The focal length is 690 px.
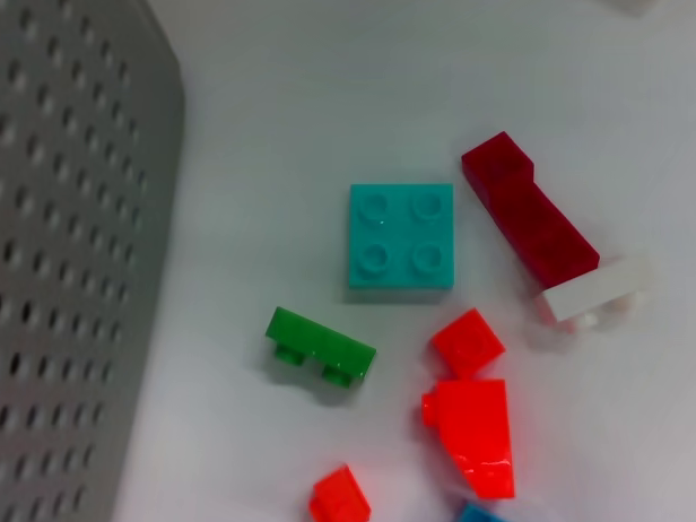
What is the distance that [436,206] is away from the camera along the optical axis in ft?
0.68

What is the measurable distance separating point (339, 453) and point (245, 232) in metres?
0.07

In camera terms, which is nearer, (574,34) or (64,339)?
(64,339)

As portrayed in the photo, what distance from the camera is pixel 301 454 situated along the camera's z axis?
0.676 feet

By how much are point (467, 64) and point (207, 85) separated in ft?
0.28

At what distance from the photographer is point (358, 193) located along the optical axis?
21.1 centimetres

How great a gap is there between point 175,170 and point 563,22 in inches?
5.24

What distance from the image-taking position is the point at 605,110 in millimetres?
220

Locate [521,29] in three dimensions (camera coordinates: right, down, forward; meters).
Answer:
(0.056, -0.075, 0.227)

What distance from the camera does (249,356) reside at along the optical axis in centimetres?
21.3

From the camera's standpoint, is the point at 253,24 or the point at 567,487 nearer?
the point at 567,487

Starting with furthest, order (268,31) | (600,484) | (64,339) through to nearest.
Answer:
(268,31)
(600,484)
(64,339)

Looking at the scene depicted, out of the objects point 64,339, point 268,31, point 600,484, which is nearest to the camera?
point 64,339

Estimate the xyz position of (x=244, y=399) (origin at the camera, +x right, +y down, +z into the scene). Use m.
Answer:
(-0.032, 0.042, 0.210)

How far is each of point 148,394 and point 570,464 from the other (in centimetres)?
12.7

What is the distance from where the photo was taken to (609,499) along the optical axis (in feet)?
0.65

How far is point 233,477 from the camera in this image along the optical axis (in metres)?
0.21

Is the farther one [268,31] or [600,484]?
[268,31]

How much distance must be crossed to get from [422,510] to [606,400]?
6.2 cm

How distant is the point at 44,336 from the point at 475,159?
13.1cm

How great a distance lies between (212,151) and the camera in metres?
0.23

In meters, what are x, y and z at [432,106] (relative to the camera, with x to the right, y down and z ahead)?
(0.027, -0.050, 0.224)

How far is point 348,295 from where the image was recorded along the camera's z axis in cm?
21.4
